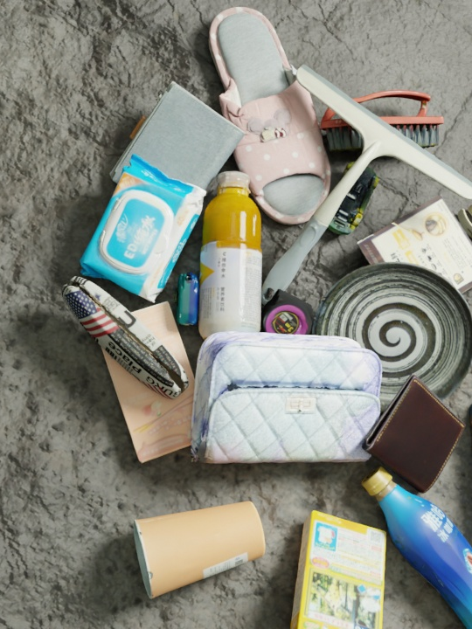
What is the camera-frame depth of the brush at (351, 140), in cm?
94.5
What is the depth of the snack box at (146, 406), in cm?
86.3
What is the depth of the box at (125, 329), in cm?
82.3
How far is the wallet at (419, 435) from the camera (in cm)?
87.1
